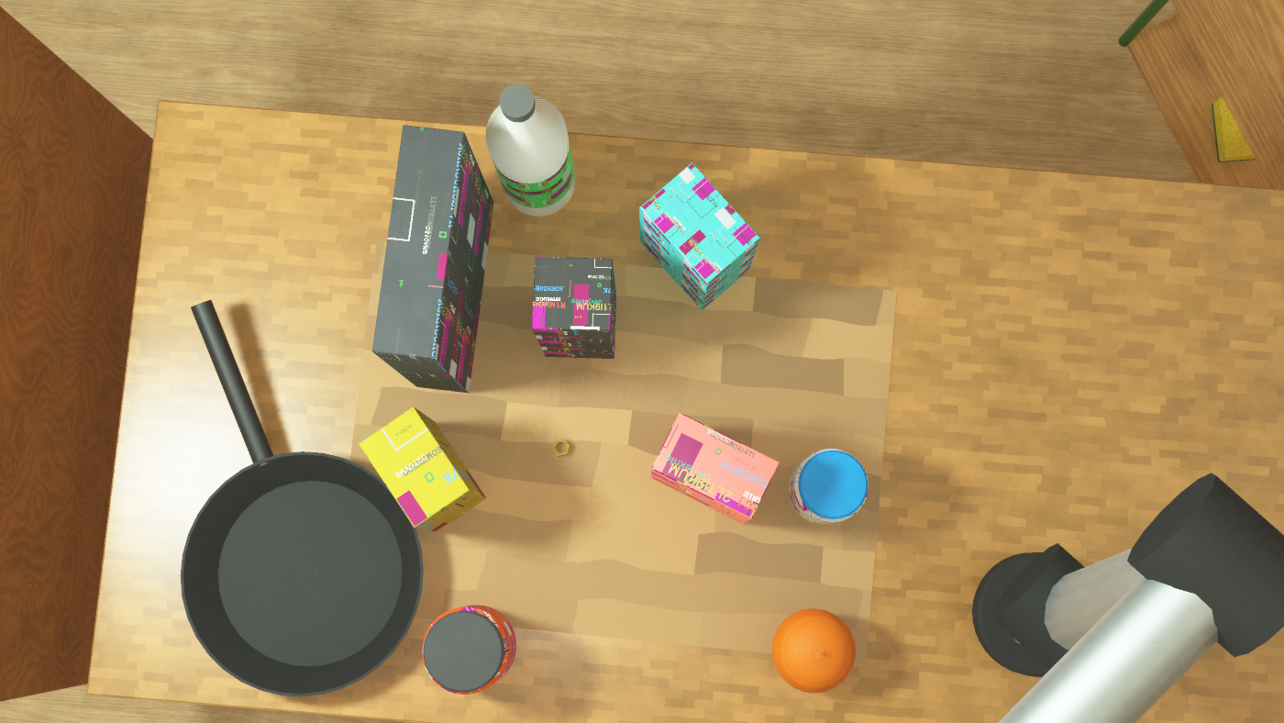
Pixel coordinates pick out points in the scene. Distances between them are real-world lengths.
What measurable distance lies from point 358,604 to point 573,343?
0.350 meters

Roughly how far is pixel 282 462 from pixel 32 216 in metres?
0.339

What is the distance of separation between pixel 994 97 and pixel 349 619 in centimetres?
133.7

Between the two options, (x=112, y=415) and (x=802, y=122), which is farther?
(x=802, y=122)

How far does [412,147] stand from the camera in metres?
1.468

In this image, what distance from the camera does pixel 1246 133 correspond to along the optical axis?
2286 mm

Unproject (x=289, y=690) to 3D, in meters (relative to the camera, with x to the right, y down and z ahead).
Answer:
(-0.346, 0.322, 1.651)

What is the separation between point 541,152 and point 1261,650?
0.875 metres

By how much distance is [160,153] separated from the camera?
5.778ft

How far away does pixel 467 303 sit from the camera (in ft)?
5.340

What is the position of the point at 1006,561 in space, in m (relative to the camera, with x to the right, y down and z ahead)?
(0.362, 0.199, 1.674)

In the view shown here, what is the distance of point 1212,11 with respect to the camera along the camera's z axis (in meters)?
2.308

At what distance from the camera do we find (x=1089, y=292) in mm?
1739

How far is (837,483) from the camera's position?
5.292 feet

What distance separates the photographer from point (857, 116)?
2.520m

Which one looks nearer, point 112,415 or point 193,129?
point 193,129

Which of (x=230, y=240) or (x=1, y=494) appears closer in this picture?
(x=1, y=494)
